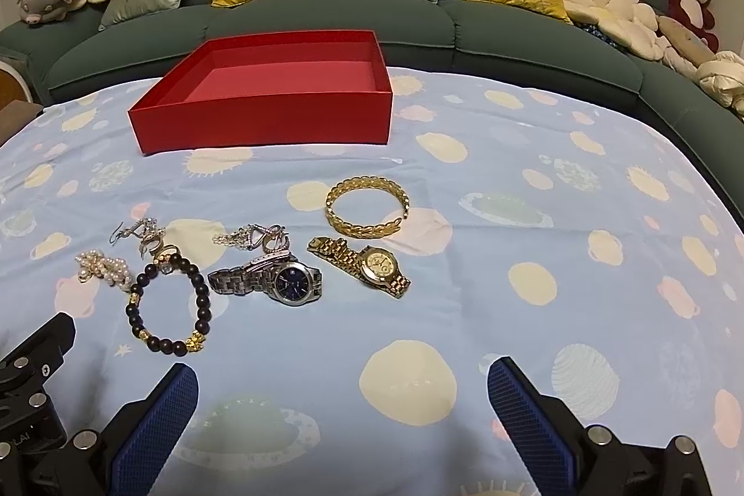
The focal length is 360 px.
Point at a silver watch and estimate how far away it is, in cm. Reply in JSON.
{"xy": [292, 283], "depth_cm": 19.1}
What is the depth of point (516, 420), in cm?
8.7
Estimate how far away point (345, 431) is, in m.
0.146
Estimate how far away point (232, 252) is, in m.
0.219
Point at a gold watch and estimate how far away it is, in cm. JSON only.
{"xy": [373, 265], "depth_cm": 20.3}
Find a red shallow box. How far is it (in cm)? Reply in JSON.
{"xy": [311, 105], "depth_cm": 27.1}
